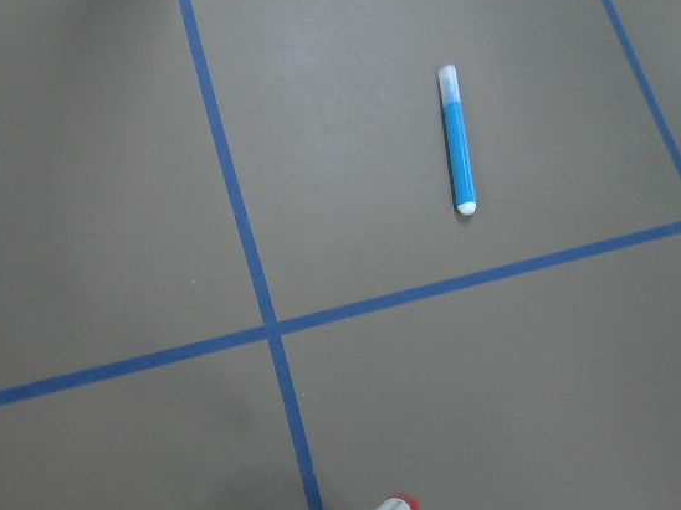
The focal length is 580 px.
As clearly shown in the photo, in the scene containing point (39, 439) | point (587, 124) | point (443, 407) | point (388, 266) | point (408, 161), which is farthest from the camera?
point (587, 124)

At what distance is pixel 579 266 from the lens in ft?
1.605

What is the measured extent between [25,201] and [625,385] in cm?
48.9

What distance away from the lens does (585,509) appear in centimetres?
42.7

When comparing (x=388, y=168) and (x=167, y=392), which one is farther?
(x=388, y=168)

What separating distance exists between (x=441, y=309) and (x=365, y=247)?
0.255 ft

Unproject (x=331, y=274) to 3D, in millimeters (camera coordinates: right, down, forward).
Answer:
(-7, 16, 453)

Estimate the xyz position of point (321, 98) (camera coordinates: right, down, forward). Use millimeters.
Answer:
(-17, -135, 501)

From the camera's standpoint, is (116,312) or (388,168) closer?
(116,312)

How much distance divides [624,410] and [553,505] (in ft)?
0.316

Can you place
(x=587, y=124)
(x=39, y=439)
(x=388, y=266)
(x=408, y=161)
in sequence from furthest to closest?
(x=587, y=124) > (x=408, y=161) > (x=388, y=266) > (x=39, y=439)

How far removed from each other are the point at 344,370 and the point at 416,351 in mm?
58

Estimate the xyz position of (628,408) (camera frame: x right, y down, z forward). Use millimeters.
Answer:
(226, 121, 457)

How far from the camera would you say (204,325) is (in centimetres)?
42.5

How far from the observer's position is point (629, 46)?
1.878 feet

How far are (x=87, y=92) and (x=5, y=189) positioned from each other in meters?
0.102

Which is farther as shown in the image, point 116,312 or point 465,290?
point 465,290

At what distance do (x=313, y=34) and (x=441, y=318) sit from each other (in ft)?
0.906

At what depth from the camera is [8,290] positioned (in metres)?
0.411

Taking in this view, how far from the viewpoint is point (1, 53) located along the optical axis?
18.39 inches

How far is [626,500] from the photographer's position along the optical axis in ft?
1.423

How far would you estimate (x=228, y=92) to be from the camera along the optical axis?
48.8 cm

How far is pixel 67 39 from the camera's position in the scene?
1.576 feet
